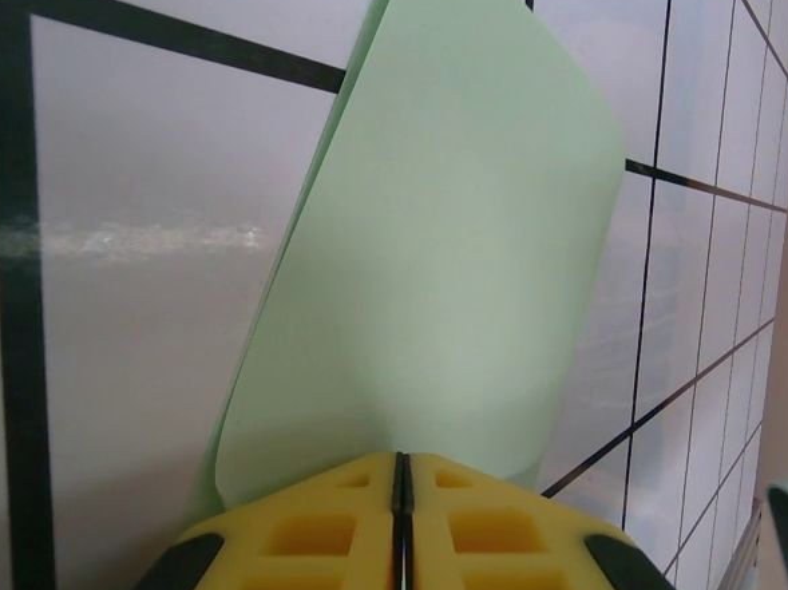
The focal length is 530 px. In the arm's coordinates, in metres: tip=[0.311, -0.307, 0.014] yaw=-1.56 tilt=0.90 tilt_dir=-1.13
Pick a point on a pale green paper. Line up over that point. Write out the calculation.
Pale green paper: at (416, 328)
Where the gripper would land: (374, 465)
Error right in the image ≈ 0.011 m
Error up in the image ≈ 0.025 m
Image right, in the arm's axes = (cos(yaw), sin(yaw)) = (cos(-1.56), sin(-1.56)) = (0.011, -1.000)
Image up, in the arm's axes = (-sin(yaw), cos(yaw)) = (1.000, 0.011)
Move = error right × image right + error up × image up = 0.011 × (0.011, -1.000) + 0.025 × (1.000, 0.011) = (0.025, -0.011) m
Target = tip + move = (0.311, -0.307) + (0.025, -0.011) = (0.336, -0.318) m
Length of the move = √(0.025² + (-0.011)²) = 0.027 m
Lined up before the move (within 0.02 m)? 0.027 ≥ 0.02, so no
